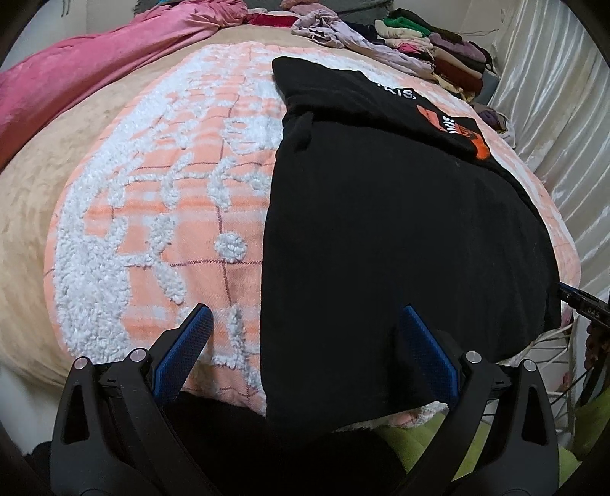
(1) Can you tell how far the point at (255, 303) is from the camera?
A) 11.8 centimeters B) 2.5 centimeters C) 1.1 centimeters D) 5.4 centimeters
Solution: A
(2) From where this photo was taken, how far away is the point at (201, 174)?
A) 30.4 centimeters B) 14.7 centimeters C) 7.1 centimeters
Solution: B
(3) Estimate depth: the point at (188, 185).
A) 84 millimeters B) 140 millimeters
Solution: B
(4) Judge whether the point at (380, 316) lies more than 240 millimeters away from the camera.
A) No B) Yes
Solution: A
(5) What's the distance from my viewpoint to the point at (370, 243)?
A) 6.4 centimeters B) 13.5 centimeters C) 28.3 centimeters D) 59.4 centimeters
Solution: B
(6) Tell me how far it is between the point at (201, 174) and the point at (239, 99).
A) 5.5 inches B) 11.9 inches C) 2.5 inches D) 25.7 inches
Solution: A
